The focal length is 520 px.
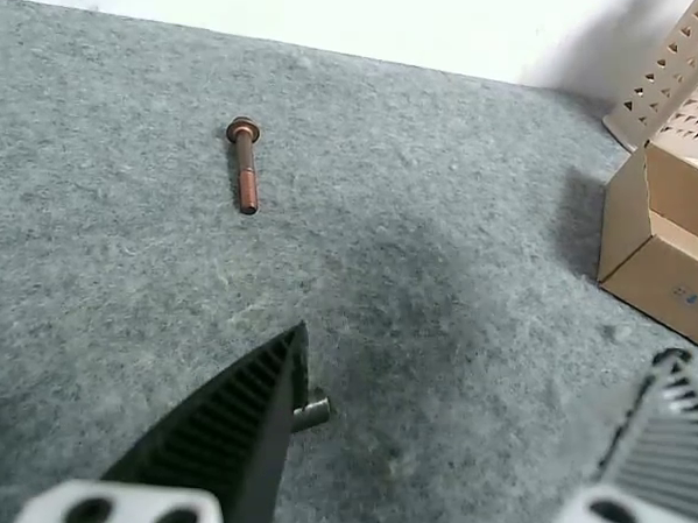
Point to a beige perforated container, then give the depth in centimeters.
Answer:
(678, 68), 48.8 centimeters

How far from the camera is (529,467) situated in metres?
0.244

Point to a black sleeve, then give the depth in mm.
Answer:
(311,414), 220 mm

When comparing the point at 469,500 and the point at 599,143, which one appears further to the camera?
the point at 599,143

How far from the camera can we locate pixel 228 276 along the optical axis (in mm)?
260

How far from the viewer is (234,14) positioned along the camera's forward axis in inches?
16.65

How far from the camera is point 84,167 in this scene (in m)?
0.278

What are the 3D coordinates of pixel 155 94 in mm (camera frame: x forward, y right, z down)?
(342, -127, -109)

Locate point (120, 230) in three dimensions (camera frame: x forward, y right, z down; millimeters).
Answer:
(257, -113, -16)

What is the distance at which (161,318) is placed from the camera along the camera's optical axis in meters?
0.232

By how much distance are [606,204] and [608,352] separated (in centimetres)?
16.6

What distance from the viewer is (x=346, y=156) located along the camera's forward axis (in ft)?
1.201

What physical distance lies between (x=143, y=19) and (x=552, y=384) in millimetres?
385

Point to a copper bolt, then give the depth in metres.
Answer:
[246, 169], 0.308 metres

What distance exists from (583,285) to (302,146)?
210mm

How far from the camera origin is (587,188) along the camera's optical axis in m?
0.450

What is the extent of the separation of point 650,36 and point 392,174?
39.5 cm

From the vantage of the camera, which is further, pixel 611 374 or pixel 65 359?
pixel 611 374

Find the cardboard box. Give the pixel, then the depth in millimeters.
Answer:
(655, 256), 331 millimeters

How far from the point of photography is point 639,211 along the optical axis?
0.362m

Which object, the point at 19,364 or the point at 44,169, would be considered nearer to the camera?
the point at 19,364
